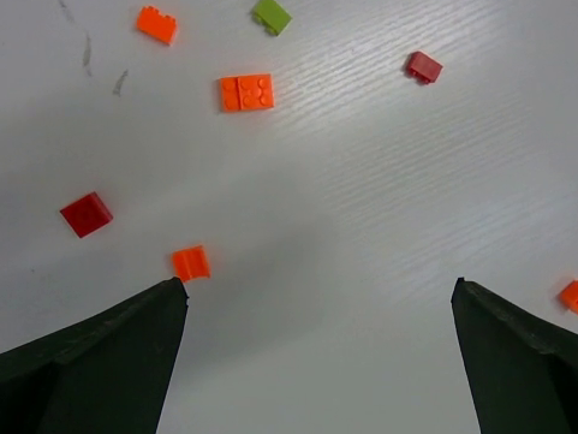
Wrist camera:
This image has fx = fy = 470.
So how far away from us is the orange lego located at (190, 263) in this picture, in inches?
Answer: Roughly 9.6 inches.
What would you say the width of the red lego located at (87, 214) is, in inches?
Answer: Roughly 0.8 inches.
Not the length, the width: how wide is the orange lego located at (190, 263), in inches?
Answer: Roughly 0.8 inches.
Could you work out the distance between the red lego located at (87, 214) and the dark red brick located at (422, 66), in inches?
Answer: Roughly 7.2 inches.
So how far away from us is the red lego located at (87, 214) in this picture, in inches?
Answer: Roughly 8.8 inches.
